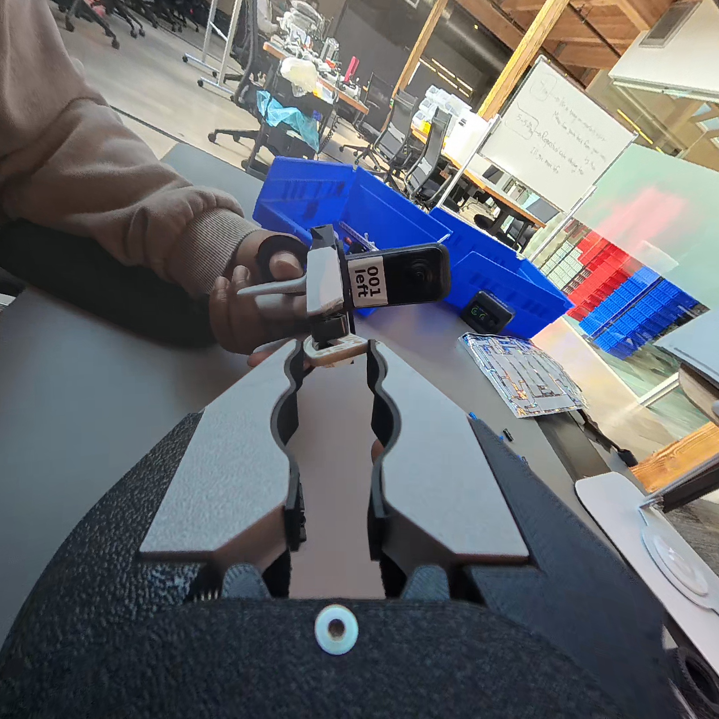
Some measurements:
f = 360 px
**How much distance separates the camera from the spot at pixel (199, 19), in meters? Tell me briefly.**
5.09 m from the camera.

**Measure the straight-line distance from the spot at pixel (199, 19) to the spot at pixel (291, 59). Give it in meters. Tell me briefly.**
Somewhere around 4.51 m.

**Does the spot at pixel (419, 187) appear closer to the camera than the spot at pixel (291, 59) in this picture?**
no

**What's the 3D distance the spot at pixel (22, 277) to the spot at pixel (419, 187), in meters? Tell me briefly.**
About 3.54 m apart.

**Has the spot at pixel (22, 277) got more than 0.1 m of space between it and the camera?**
yes

